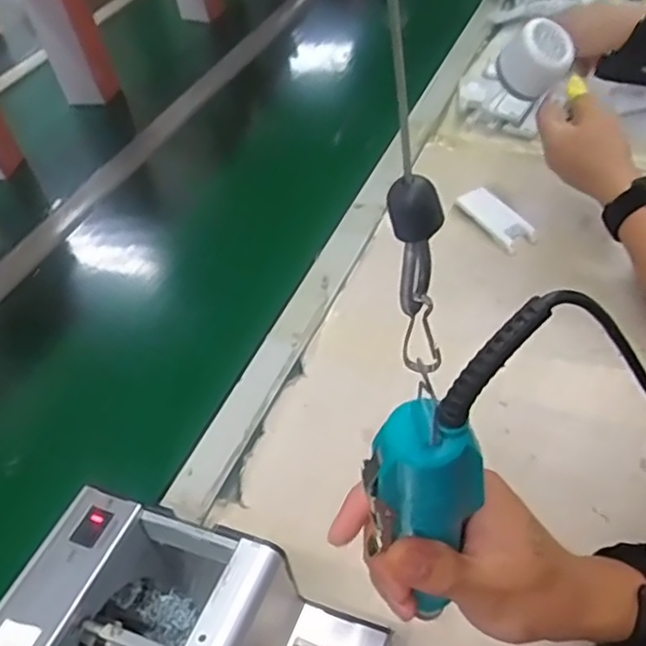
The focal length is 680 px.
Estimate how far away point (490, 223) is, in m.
0.721
